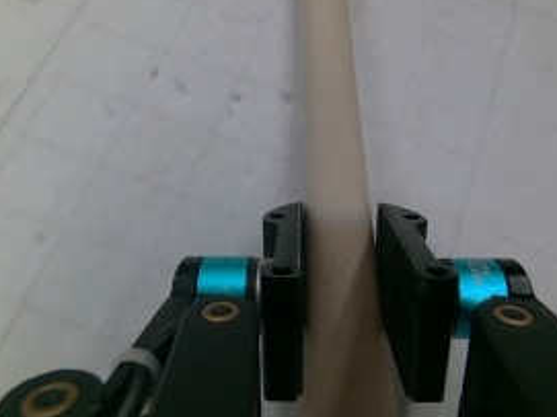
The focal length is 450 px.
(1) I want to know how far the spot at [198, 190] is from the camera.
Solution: About 12.1 centimetres from the camera.
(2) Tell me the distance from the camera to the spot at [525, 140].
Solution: 12.7 centimetres from the camera.
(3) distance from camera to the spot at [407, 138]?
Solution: Close to 12.6 centimetres.
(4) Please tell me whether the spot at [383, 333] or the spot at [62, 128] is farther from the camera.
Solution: The spot at [62, 128] is farther.
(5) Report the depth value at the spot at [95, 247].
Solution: It's 11.5 centimetres away.
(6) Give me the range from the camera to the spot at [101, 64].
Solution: 13.3 centimetres, roughly.
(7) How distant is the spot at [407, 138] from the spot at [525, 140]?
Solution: 3.5 centimetres or so.
